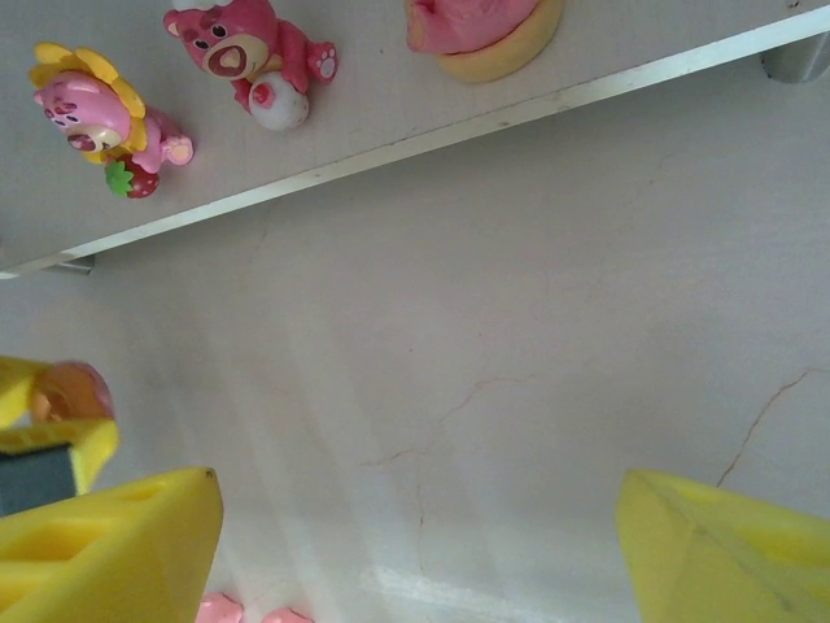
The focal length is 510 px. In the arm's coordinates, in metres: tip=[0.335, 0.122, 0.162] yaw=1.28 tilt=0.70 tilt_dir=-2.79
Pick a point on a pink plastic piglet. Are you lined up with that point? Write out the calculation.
Pink plastic piglet: pixel (223, 604)
Going straight down, the gripper lands at: (568, 411)
Error right in the image: about -0.201 m
Error up in the image: about -0.126 m
Image right, in the arm's axes = (cos(yaw), sin(yaw)) = (cos(1.28), sin(1.28)) = (0.287, 0.958)
Image up, in the arm's axes = (-sin(yaw), cos(yaw)) = (-0.958, 0.287)
Move = error right * image right + error up * image up = -0.201 * (0.287, 0.958) + (-0.126) * (-0.958, 0.287) = (0.063, -0.229) m
Target = tip + move = (0.335, 0.122) + (0.063, -0.229) = (0.398, -0.107) m
Length of the move = sqrt(0.063^2 + (-0.229)^2) = 0.238 m
Lined up (within 0.02 m)? 0.238 >= 0.02, so no
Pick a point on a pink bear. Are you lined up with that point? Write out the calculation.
Pink bear: pixel (237, 39)
Going straight down, the gripper lands at: (568, 411)
Error right in the image: about -0.092 m
Error up in the image: about 0.135 m
Image right, in the arm's axes = (cos(yaw), sin(yaw)) = (cos(1.28), sin(1.28)) = (0.287, 0.958)
Image up, in the arm's axes = (-sin(yaw), cos(yaw)) = (-0.958, 0.287)
Move = error right * image right + error up * image up = -0.092 * (0.287, 0.958) + 0.135 * (-0.958, 0.287) = (-0.156, -0.049) m
Target = tip + move = (0.335, 0.122) + (-0.156, -0.049) = (0.179, 0.073) m
Length of the move = sqrt((-0.156)^2 + (-0.049)^2) = 0.164 m
Lined up (within 0.02 m)? 0.164 >= 0.02, so no
